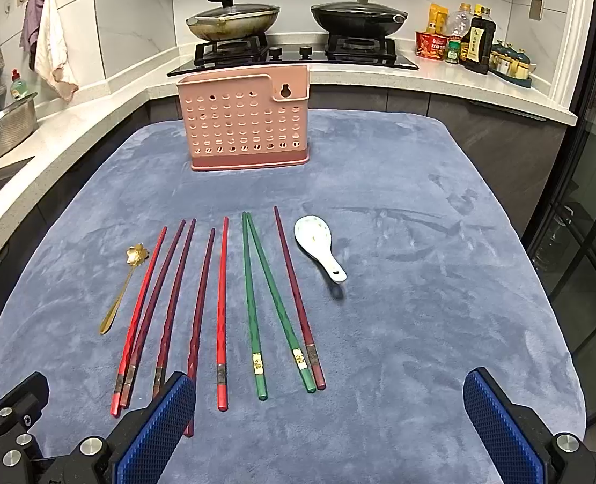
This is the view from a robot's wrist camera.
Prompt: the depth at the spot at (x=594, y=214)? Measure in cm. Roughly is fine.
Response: 76cm

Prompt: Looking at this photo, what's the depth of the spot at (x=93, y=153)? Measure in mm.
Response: 625mm

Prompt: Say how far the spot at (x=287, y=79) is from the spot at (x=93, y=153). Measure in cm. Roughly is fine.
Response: 47cm

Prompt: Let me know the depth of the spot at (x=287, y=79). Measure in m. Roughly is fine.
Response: 0.46m

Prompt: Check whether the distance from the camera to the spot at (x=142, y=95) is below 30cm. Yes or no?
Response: no

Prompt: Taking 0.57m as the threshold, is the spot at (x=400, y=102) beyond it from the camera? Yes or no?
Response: yes

